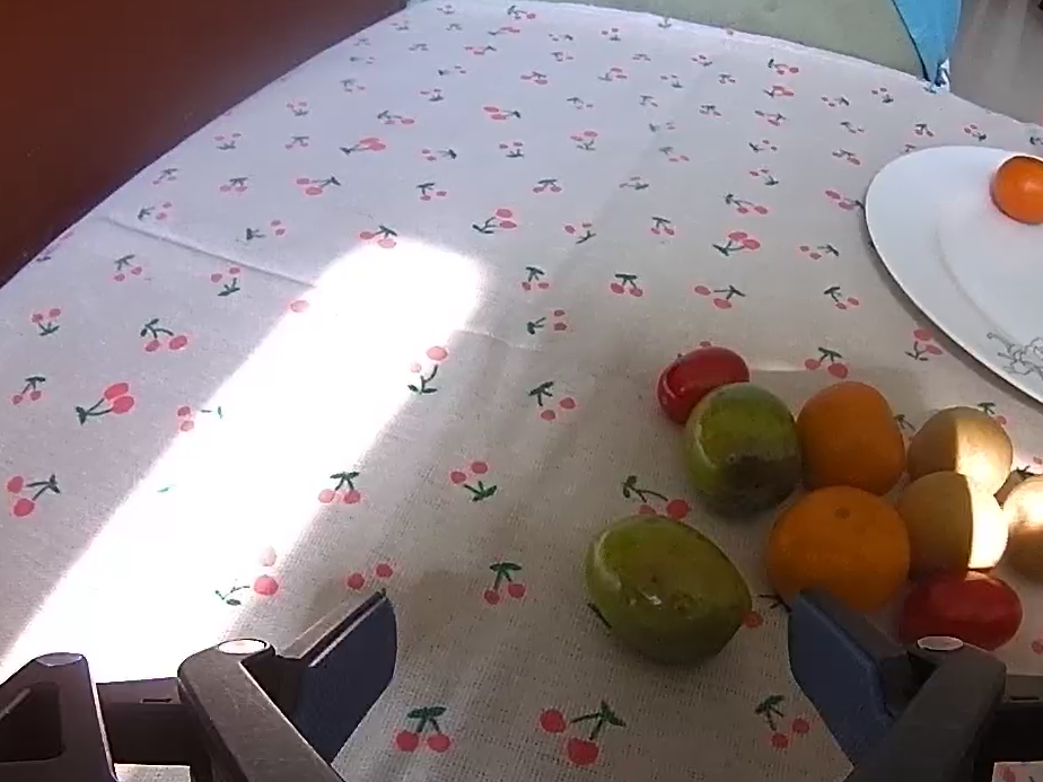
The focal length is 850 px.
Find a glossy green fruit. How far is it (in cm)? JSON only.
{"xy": [665, 587], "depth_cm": 16.9}
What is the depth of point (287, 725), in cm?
8.0
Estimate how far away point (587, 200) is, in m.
0.309
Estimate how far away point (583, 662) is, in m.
0.177
